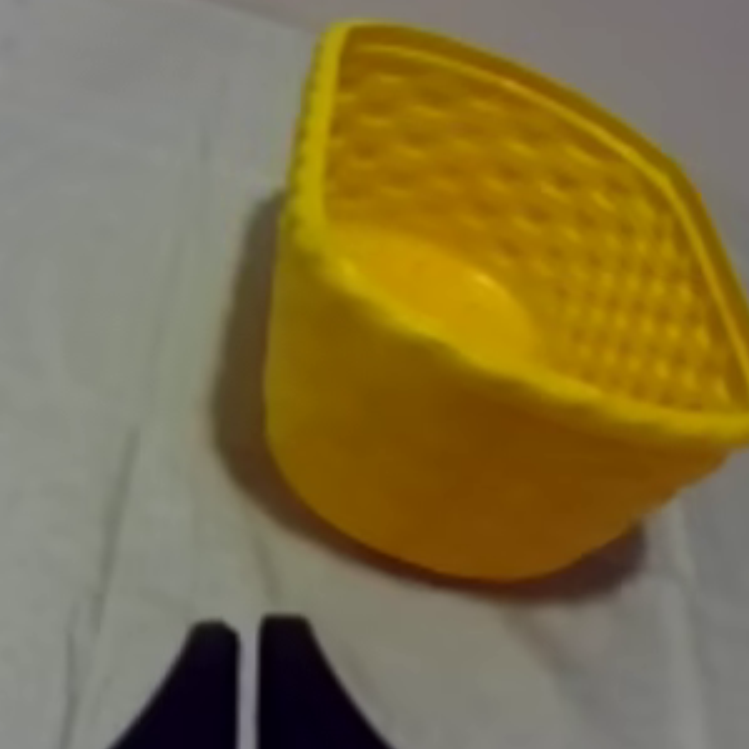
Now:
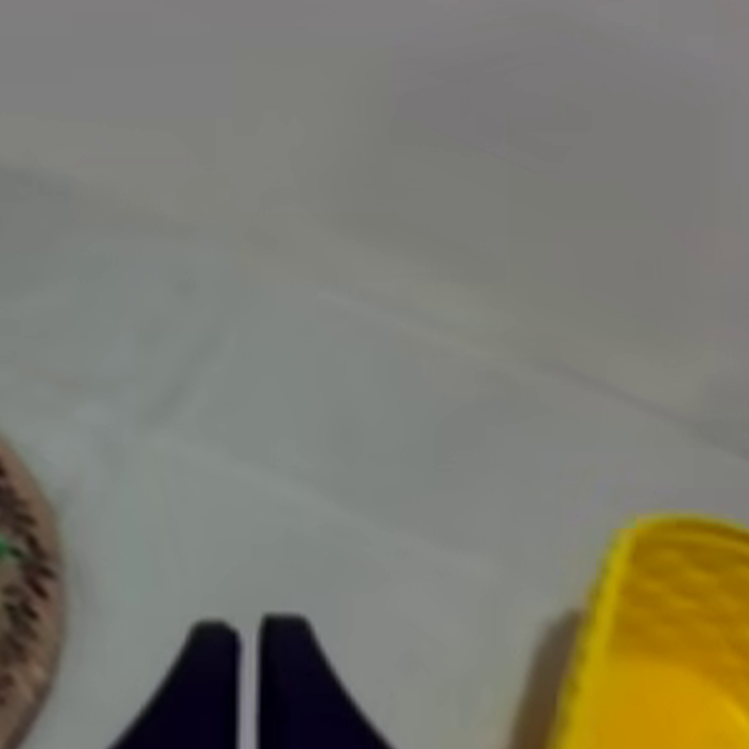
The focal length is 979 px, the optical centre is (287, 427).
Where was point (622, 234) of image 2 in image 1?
out of view
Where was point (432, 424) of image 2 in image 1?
[107, 52]
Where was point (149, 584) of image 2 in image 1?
out of view
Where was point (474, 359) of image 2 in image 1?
[151, 5]
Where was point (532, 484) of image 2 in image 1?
[223, 96]
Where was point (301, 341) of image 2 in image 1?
out of view
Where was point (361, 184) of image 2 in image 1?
out of view
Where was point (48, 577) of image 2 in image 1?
out of view
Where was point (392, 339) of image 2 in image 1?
out of view
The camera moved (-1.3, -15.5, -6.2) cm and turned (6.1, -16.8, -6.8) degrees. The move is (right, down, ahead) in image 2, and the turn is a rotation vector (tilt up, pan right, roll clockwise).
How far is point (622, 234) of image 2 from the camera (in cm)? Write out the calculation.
Match in image 1: out of view, so can't triangulate
Depth ≈ 56.7 cm
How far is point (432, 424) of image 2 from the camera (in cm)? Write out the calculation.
Match in image 1: (107, 52)
Lens distortion: too large to triangulate
Depth ≈ 59.9 cm
